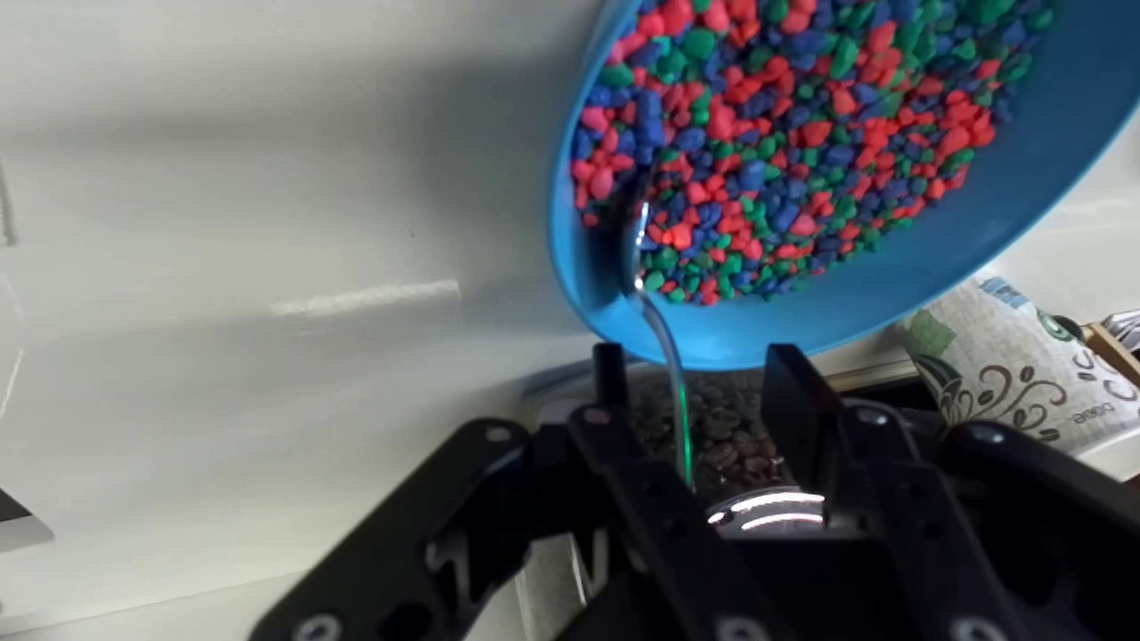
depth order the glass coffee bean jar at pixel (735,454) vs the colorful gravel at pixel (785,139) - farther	the glass coffee bean jar
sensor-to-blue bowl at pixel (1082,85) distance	19.5 centimetres
